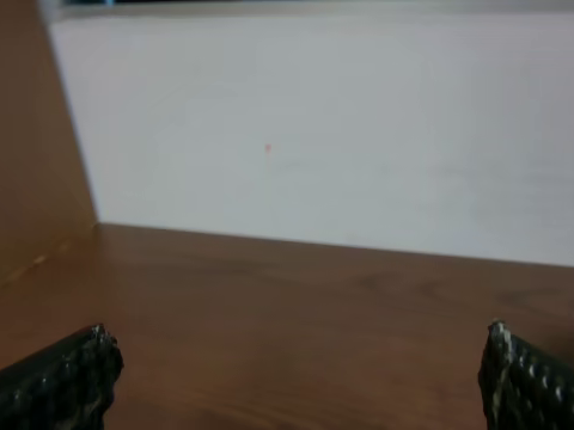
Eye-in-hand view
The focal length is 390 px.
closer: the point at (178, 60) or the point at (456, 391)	The point at (456, 391)
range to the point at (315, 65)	55.8 centimeters
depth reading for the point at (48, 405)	7.6 centimeters
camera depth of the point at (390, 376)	41.1 centimeters
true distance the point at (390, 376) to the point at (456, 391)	6.7 centimeters
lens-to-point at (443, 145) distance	55.9 centimeters
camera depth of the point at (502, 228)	58.9 centimeters
